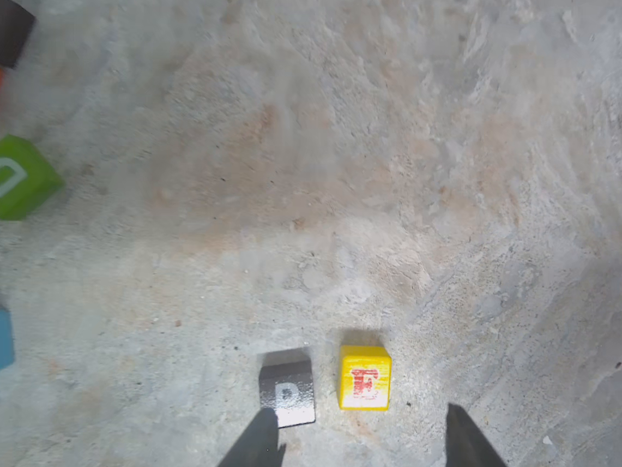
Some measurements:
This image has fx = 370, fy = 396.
<question>If the yellow block located at 363,361 and the green block located at 10,177 were swept rightward together in the camera's view, which of the yellow block located at 363,361 or the green block located at 10,177 would be at the back, liable to be bumped from behind?</question>
<answer>the green block</answer>
<question>Would choosing the green block located at 10,177 be an error if the request was for whichever of the green block located at 10,177 and the yellow block located at 363,361 is further left in the image?</question>
<answer>no</answer>
